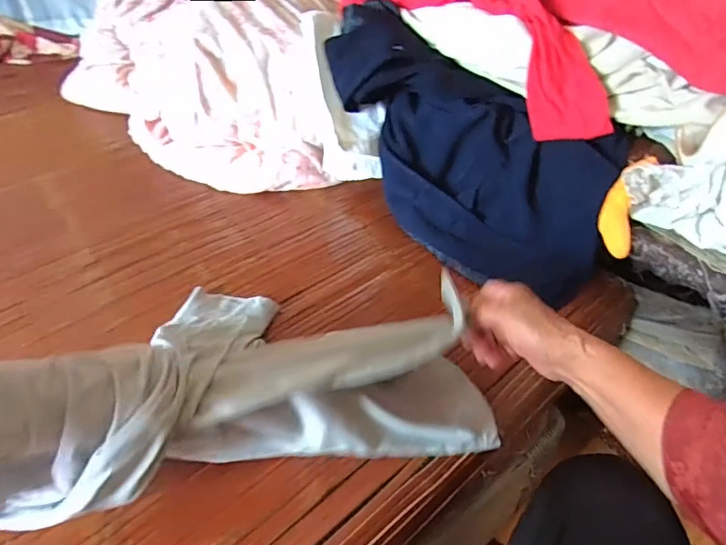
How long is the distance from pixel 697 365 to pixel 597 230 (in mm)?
222

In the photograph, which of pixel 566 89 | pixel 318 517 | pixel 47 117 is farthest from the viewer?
pixel 47 117

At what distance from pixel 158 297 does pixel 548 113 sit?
0.573 m

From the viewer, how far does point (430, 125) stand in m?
0.732

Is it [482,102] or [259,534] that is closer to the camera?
[259,534]

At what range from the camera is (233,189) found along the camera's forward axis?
2.792 feet

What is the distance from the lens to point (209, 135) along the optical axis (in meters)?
0.834

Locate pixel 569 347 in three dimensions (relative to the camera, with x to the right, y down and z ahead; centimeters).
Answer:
(17.6, 6.4, 40.5)

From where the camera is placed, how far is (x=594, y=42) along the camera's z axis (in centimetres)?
63.8

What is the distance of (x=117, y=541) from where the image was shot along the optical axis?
0.474 metres

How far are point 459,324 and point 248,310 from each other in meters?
0.289

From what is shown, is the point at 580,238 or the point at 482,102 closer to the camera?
the point at 580,238

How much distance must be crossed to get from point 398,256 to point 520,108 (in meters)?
0.282

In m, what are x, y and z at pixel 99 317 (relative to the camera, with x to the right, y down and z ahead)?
(-0.319, 0.054, 0.661)

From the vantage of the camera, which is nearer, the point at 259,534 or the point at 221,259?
the point at 259,534

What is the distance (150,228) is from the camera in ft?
2.624

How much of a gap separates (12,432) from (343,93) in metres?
0.560

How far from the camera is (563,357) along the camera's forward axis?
1.345ft

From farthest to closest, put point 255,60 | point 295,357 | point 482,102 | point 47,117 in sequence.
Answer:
point 47,117 > point 255,60 > point 482,102 > point 295,357

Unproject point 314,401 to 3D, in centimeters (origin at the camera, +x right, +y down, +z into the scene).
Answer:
(-4.1, 11.2, 44.5)

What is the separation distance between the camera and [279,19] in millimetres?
841

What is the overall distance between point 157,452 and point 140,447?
1.7cm

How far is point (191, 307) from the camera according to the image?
0.652 m
